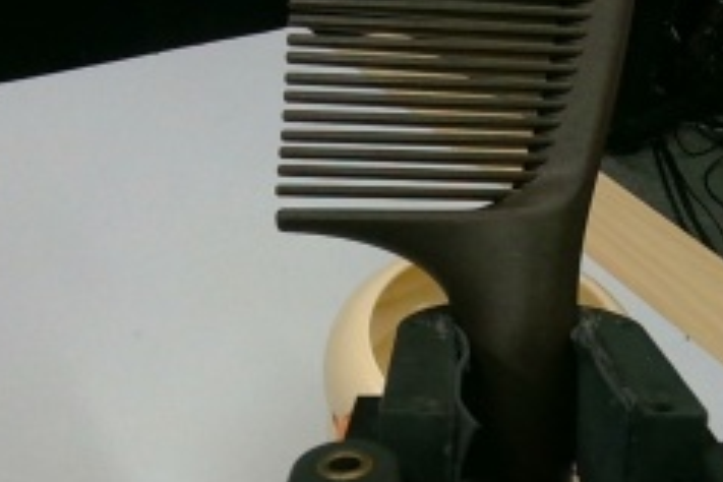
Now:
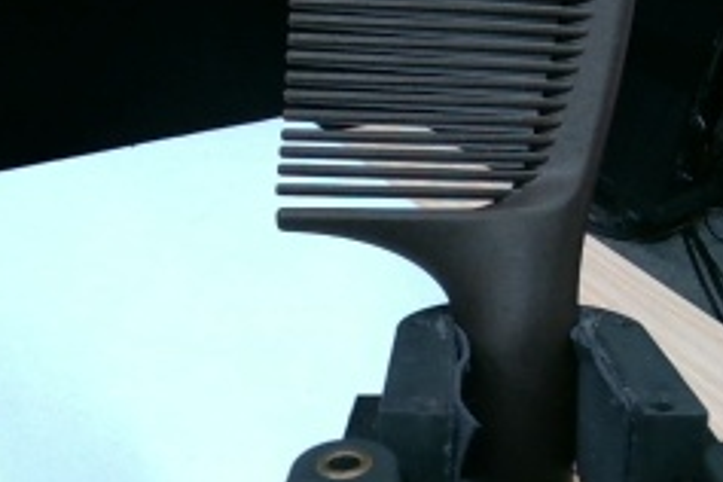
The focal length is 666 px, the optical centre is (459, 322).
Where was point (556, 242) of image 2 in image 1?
on the gripper
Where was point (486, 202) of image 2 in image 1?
moved
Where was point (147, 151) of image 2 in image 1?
[171, 56]
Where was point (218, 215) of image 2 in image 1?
[241, 115]
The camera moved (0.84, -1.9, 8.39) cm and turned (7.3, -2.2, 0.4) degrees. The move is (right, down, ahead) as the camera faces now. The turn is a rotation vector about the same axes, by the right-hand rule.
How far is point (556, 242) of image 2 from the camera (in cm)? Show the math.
Match in image 1: it moves with the camera, so can't triangulate
Depth ≈ 8.2 cm
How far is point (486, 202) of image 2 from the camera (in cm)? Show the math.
Match in image 1: it moved, so can't triangulate
Depth ≈ 8.2 cm
